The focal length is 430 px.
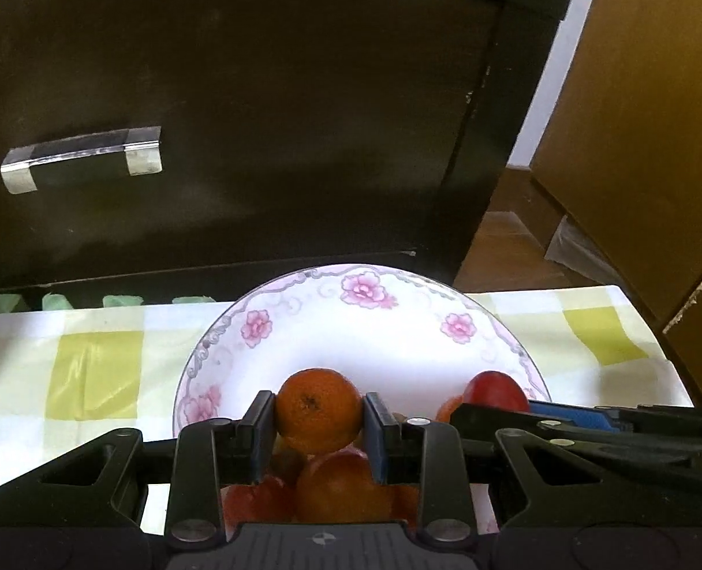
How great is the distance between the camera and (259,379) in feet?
0.71

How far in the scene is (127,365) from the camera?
21.7 cm

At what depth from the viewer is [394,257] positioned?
1.106 feet

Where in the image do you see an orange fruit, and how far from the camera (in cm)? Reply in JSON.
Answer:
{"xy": [319, 417], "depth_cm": 13.8}

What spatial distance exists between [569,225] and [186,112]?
0.78 m

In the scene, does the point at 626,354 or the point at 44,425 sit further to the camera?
the point at 626,354

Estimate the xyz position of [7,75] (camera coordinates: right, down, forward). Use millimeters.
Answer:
(-170, -109, 146)

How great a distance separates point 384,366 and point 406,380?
0.049ft

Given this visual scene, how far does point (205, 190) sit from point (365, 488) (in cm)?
18.7

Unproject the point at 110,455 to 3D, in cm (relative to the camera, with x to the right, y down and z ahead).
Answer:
(-5.4, 3.8, 8.1)

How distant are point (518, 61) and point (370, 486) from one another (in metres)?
0.25

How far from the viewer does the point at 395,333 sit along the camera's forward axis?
249 mm

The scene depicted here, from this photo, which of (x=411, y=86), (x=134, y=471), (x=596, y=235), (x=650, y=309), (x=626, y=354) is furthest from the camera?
(x=596, y=235)

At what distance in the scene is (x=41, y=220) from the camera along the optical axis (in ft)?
0.70

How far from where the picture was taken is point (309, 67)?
207 mm

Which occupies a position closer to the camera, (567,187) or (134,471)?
(134,471)

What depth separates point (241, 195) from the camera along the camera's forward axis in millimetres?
254

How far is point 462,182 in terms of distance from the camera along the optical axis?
0.30 m
